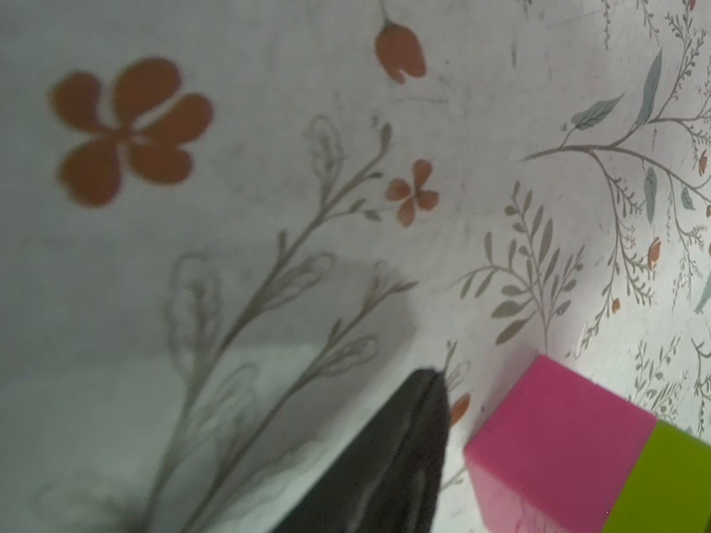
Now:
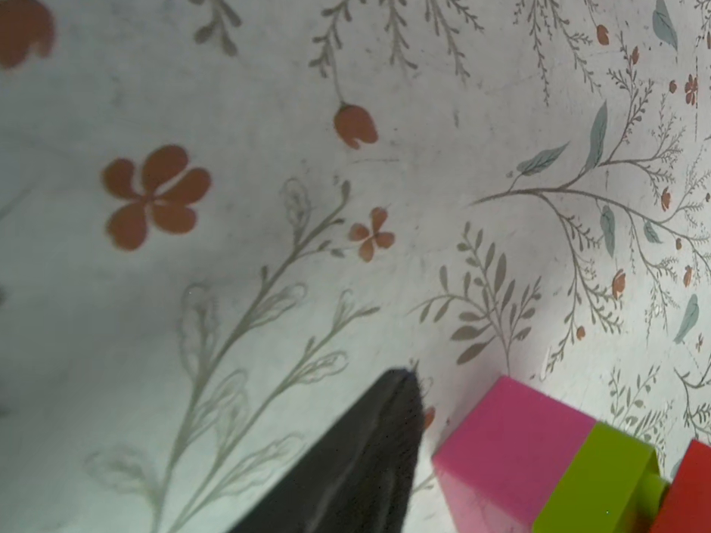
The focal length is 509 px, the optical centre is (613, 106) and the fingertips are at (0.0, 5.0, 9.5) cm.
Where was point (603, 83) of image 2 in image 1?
[661, 29]
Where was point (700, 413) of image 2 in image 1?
[707, 381]
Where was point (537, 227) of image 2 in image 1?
[585, 189]
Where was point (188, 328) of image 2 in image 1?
[180, 313]
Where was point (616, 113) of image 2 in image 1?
[670, 64]
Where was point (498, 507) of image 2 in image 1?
[543, 513]
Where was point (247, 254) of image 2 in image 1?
[261, 215]
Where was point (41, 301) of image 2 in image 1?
out of view
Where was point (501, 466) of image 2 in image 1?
[545, 465]
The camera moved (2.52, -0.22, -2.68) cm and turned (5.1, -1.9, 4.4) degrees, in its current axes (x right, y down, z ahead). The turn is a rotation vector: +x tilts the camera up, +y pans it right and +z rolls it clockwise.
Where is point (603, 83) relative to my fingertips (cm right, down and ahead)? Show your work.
Same point in image 1: (661, 29)
Lens distortion: small
With the camera's turn undone = (661, 29) rotated by (-5.1, 1.9, -4.4) degrees = (673, 71)
Shift in x = 673 - 603 = 70 px
Pixels from centre = 673 - 613 = 60 px
Depth = (focal length * move right - pixels from centre * move ahead) / shift = (509 * 2.52 - 60 * (-2.68)) / 70 = (1282.68 - (-160.8)) / 70 = 1443.48 / 70 = 20.6 cm
Right of the camera = (x - centre x) * depth / focal length = (603 - 613) * 20.6 / 509 = -0.4 cm
Down from the camera = (y - centre y) * depth / focal length = (83 - 106) * 20.6 / 509 = -0.9 cm
From the fingertips = (right, down, depth) - fingertips = (-0.4, -0.9, 20.6) - (0.0, 5.0, 9.5) = (-0.4, -5.9, 11.1) cm
If I closed now, would that point be between the fingertips? no
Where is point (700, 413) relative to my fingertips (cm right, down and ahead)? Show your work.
Same point in image 1: (707, 381)
Lens distortion: small
With the camera's turn undone = (707, 381) rotated by (-5.1, 1.9, -4.4) degrees = (754, 436)
Shift in x = 754 - 700 = 54 px
Pixels from centre = 754 - 613 = 141 px
Depth = (focal length * move right - pixels from centre * move ahead) / shift = (509 * 2.52 - 141 * (-2.68)) / 54 = (1282.68 - (-377.88)) / 54 = 1660.56 / 54 = 30.8 cm
Right of the camera: about 5.3 cm
Down from the camera: about 17.5 cm
From the fingertips = (right, down, depth) - fingertips = (5.3, 17.5, 30.8) - (0.0, 5.0, 9.5) = (5.3, 12.5, 21.3) cm
If I closed now, would that point be between the fingertips? no
